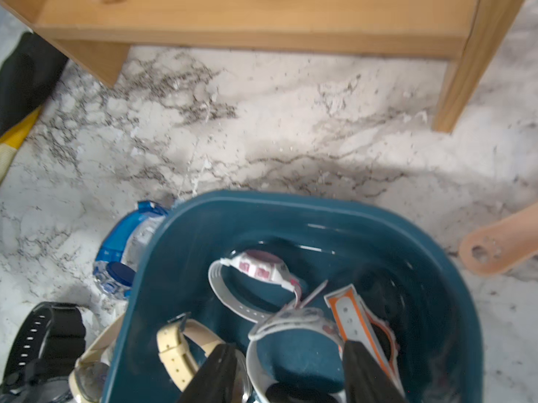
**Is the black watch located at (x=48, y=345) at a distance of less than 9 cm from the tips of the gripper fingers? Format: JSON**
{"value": false}

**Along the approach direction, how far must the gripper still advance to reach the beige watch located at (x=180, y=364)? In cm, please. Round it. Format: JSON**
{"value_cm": 3}

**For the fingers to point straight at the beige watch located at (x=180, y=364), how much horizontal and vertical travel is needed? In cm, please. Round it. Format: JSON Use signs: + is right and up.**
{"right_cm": -6, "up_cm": -4}

